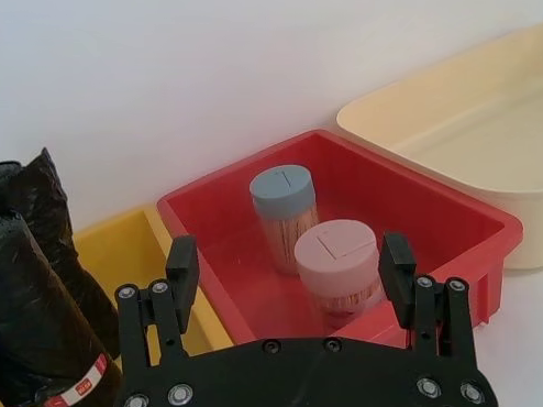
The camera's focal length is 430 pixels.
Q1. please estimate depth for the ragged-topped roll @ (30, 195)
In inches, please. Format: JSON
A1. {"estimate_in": 11}

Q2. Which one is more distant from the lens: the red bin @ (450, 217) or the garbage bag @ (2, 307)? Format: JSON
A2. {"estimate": "red bin"}

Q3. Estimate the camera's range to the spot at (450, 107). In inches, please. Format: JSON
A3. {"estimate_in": 21}

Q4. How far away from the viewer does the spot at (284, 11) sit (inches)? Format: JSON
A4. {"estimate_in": 17}

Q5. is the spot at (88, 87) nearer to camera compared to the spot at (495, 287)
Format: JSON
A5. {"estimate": false}

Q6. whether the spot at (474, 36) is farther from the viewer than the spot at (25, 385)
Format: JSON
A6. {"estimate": true}

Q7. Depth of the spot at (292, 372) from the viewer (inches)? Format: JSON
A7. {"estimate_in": 4}

